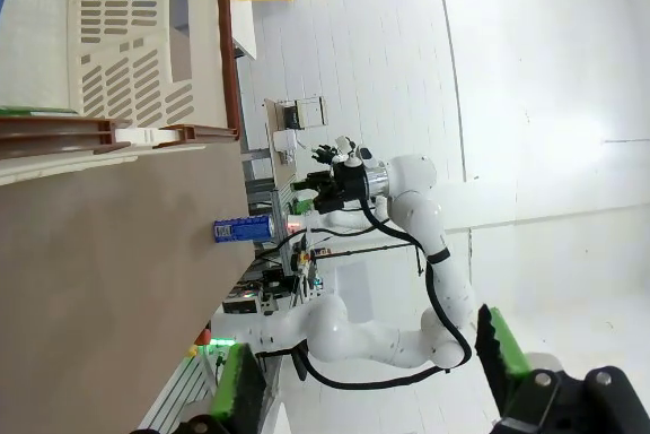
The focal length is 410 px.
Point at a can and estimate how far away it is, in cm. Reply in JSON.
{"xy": [243, 229], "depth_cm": 88.1}
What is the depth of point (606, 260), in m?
4.38
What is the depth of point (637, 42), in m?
3.55
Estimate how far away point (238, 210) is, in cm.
110.9
